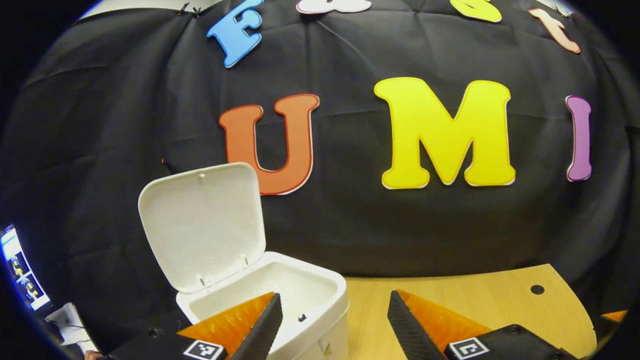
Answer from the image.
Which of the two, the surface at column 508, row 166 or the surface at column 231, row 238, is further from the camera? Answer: surface at column 508, row 166
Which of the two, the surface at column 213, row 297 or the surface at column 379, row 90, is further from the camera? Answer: surface at column 379, row 90
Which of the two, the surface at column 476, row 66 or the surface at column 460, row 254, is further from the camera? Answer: surface at column 460, row 254
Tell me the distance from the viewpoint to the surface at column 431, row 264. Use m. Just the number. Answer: 0.520
